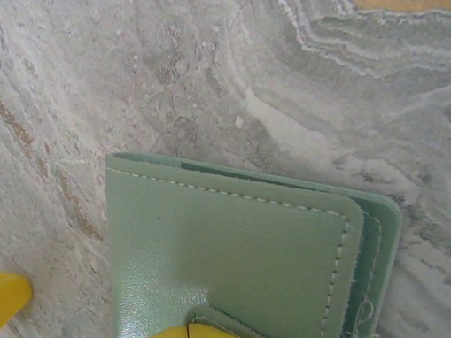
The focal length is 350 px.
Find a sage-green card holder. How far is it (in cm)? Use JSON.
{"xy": [287, 257], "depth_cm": 7.6}
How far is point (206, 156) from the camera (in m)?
0.100
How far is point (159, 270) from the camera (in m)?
0.099
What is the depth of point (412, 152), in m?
0.071
